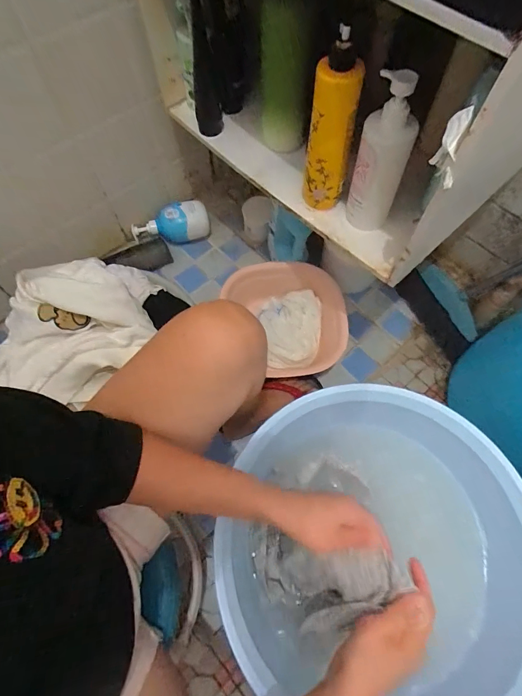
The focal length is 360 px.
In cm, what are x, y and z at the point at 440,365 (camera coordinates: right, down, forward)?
(43.0, 4.2, 85.5)

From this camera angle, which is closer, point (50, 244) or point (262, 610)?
point (262, 610)

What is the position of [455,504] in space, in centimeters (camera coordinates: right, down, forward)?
(28.1, 22.6, 51.6)

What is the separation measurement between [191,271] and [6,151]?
0.421m

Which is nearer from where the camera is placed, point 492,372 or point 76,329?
point 76,329

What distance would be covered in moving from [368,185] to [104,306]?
1.448ft

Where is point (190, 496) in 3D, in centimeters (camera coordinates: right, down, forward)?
(-7.1, 14.9, 35.9)

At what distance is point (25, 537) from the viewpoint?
0.829ft

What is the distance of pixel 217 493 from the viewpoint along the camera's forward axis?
14.07 inches

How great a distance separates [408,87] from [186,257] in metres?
0.633

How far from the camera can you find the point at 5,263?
0.765 meters

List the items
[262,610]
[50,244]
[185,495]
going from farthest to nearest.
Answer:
[50,244]
[262,610]
[185,495]

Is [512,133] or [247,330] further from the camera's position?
[512,133]

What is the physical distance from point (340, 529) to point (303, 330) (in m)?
0.528

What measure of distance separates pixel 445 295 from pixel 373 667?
76.7 cm

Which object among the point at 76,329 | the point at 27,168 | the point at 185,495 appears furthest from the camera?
the point at 27,168

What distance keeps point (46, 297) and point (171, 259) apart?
0.420 m

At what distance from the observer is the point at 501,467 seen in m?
0.468

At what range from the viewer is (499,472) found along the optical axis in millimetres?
468

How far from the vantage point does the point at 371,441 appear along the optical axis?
0.546 metres

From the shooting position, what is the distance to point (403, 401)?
502 millimetres

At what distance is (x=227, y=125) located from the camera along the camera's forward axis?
67.0 cm

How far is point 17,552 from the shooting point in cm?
25.0
